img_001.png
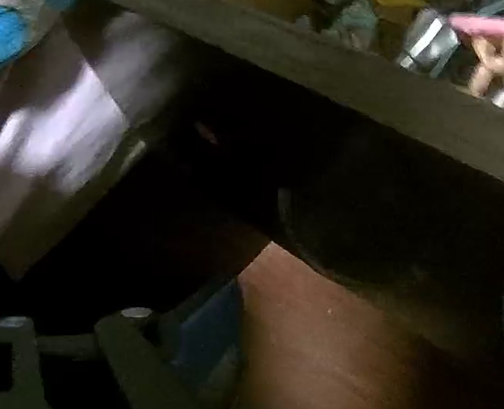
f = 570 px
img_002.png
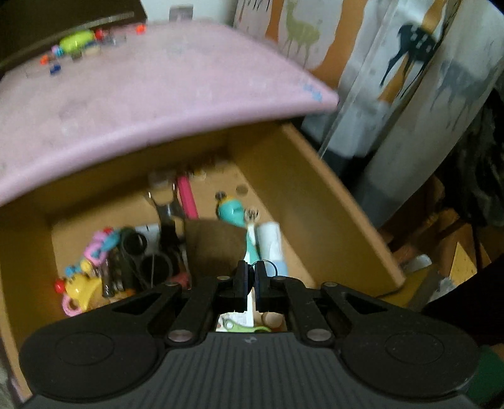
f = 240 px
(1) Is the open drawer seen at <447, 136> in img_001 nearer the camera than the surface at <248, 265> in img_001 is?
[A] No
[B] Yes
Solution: B
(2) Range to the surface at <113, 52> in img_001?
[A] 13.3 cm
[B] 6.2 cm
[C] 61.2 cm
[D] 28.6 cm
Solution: D
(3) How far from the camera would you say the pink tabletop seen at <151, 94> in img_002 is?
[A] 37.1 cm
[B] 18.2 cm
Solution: B
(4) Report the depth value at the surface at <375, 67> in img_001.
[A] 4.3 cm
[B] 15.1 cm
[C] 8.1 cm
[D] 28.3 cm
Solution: B
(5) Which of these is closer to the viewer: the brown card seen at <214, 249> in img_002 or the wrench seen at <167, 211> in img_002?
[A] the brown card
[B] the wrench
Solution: A
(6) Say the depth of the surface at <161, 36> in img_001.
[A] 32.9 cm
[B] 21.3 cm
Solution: B
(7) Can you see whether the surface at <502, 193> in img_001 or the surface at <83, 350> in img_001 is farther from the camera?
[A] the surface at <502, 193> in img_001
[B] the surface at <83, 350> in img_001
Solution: A
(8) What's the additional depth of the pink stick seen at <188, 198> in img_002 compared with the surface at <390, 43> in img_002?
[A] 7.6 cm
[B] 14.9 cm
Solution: B
